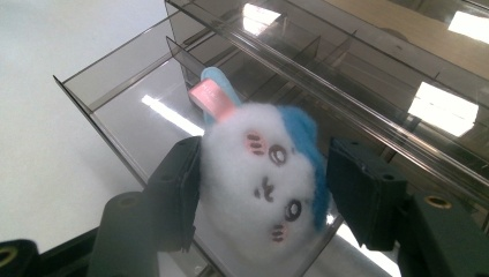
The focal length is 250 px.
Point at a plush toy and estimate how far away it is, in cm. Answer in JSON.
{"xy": [265, 196], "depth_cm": 8.9}
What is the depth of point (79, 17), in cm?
30.7
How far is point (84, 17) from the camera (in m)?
0.307
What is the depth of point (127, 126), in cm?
22.7
